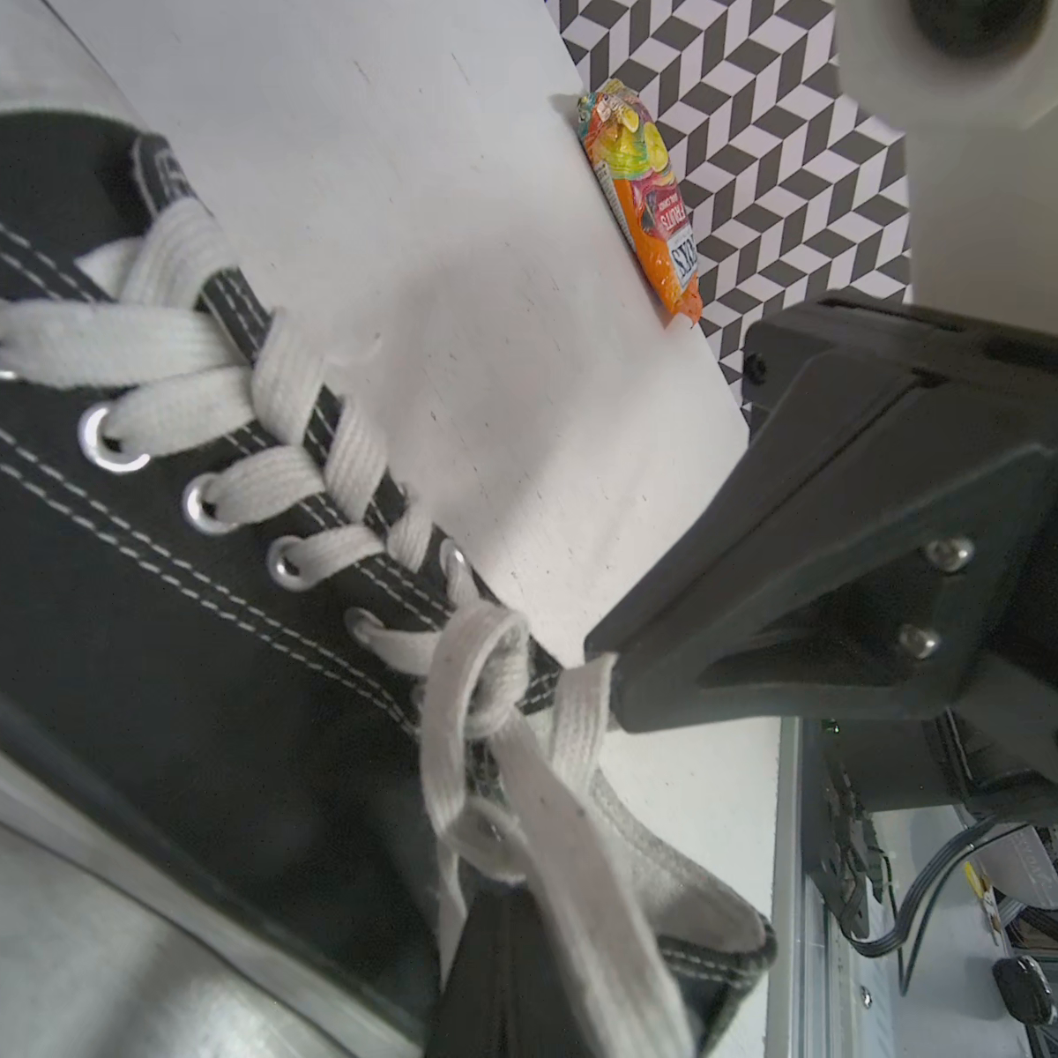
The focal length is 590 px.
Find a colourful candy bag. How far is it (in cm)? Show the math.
Pixel: (614, 122)
Edge pixels: (598, 90), (700, 314)
Apparent size = sqrt((700 - 598)**2 + (314 - 90)**2) = 246 px
True size ~ 16.5 cm
Distance from the camera = focal length * true size / apparent size = 590 * 16.5 / 246 = 39.6 cm
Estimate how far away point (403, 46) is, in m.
0.265
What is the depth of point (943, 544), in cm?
10.6
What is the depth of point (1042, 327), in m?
0.108
